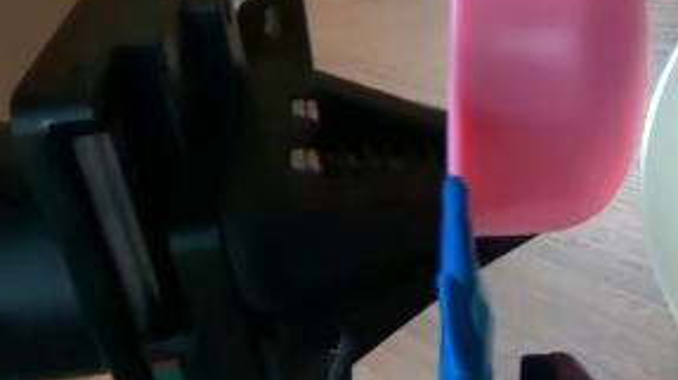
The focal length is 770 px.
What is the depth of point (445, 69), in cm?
47.5
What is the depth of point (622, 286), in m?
0.359
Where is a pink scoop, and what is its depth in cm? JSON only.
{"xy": [551, 3], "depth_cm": 11.9}
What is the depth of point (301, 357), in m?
0.147
